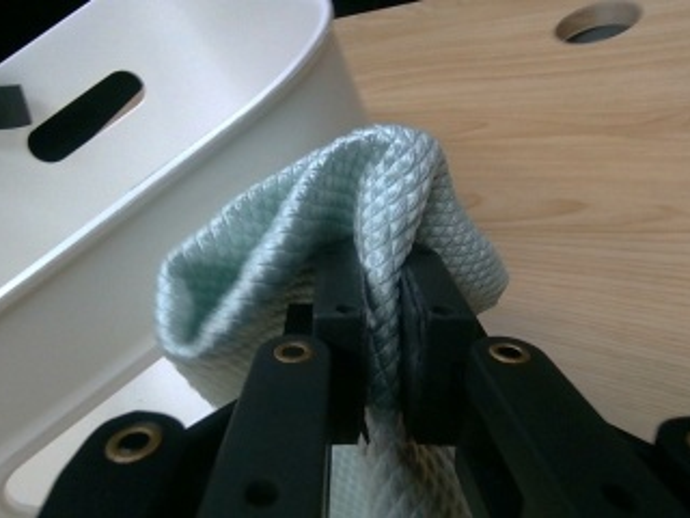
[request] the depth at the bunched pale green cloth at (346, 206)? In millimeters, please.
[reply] 99 millimeters.
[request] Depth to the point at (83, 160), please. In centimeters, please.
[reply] 28.6 centimeters.
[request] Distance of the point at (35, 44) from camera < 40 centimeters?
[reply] Yes.
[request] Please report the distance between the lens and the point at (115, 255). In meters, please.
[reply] 0.105 meters.
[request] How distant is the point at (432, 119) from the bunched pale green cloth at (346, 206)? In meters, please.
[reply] 0.240 meters.
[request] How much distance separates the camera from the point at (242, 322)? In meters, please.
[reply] 0.099 meters.
